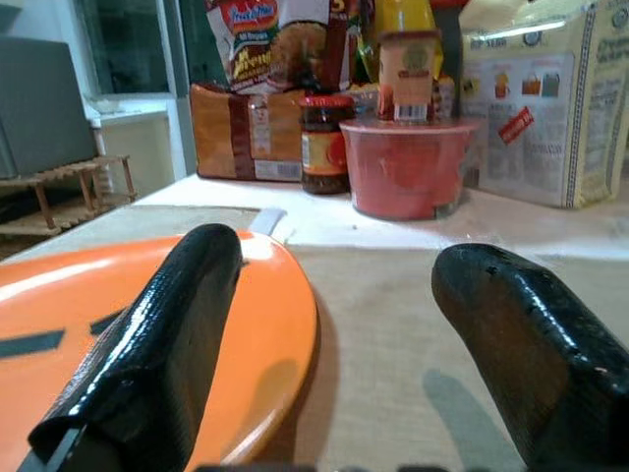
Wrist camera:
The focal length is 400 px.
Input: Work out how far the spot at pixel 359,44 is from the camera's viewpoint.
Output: 47.0 cm
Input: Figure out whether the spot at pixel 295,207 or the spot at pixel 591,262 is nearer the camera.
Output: the spot at pixel 591,262
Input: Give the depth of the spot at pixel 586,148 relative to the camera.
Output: 36.1 cm
